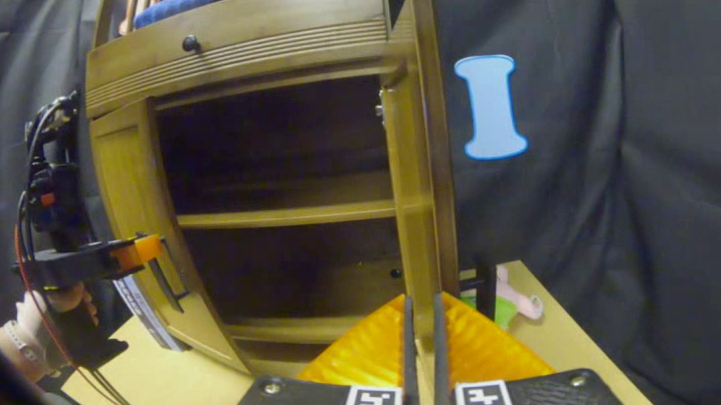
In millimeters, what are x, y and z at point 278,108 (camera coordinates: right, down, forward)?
(-185, -226, 654)

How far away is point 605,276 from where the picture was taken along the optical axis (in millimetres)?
824

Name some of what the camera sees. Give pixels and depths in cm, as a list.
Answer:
- shoe cabinet (252,127): 67.7 cm

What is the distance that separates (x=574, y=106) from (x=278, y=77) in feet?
2.41

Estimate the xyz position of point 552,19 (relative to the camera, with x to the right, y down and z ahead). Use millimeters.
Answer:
(492, -540, 597)

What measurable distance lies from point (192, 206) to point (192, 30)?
36.7 centimetres

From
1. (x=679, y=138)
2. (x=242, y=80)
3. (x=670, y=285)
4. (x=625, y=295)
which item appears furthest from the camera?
(x=625, y=295)

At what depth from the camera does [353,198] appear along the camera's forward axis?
52.6cm

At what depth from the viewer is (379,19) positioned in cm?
33.0

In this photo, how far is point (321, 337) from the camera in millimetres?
533

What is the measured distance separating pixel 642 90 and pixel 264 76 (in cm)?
88.2

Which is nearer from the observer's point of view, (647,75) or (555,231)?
(647,75)

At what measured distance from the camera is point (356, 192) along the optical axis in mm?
551

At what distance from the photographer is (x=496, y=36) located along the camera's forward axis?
2.113 feet

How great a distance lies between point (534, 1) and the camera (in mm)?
591

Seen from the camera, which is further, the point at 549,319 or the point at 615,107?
the point at 615,107

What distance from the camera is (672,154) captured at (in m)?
0.50

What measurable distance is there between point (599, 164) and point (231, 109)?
3.193ft
